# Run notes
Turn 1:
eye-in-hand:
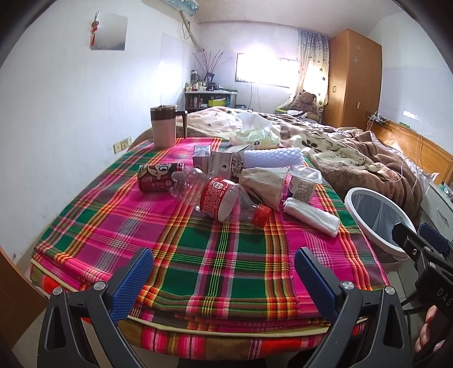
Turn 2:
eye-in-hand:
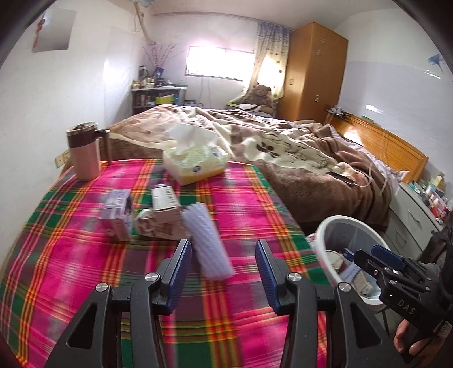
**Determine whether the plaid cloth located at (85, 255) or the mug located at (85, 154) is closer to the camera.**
The plaid cloth

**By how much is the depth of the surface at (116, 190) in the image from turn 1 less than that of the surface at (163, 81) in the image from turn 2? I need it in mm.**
1680mm

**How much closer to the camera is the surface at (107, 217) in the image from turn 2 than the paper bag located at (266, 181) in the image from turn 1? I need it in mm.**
76mm

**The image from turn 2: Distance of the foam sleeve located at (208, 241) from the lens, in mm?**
217mm

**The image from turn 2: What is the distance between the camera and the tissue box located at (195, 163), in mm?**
366mm

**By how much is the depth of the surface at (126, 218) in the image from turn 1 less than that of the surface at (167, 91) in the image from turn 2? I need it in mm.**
1766mm

